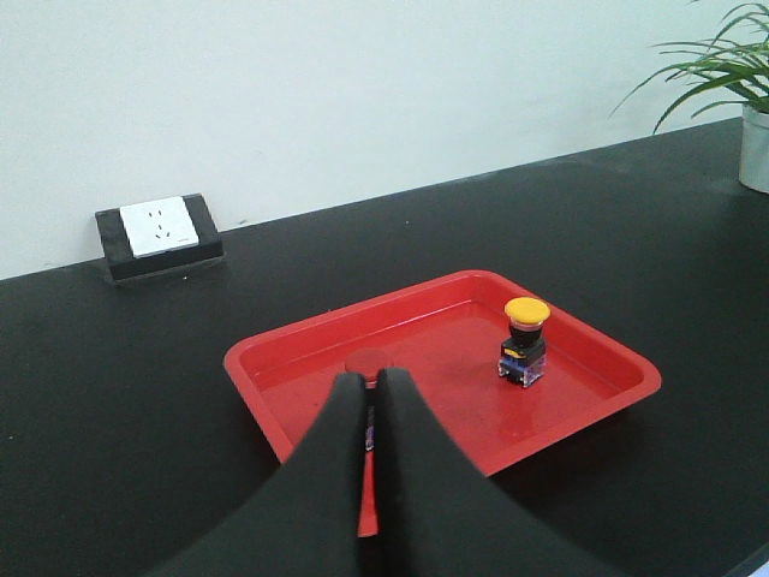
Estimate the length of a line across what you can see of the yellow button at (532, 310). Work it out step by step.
Real size ≈ 3.9 cm
Endpoints: (505, 310), (549, 310)
Size in the image = 549 - 505 = 44 px
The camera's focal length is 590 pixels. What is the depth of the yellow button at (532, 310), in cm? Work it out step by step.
Distance = focal length · real size / size in the image = 590 · 3.9 / 44 = 52.3 cm
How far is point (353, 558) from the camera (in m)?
0.06
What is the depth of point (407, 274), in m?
0.77
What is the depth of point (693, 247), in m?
0.81
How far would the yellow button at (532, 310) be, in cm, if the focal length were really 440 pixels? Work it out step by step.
Distance = focal length · real size / size in the image = 440 · 3.9 / 44 = 39.0 cm
